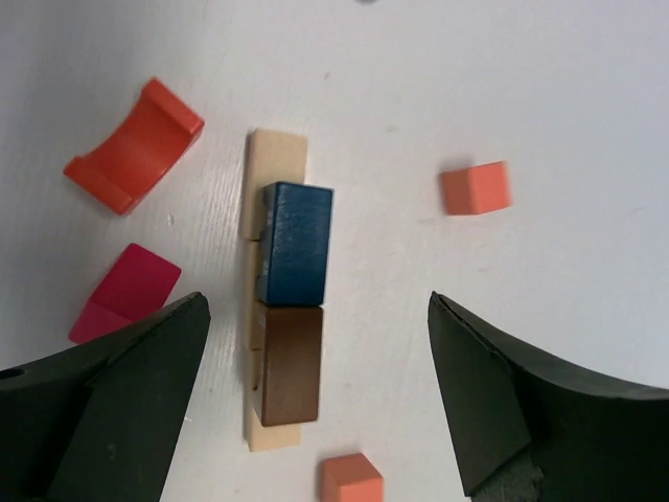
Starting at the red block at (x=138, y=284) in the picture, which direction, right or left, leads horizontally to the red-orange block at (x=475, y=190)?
Right.
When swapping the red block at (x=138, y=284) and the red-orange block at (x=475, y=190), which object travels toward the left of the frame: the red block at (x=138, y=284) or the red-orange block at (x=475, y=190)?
The red-orange block.
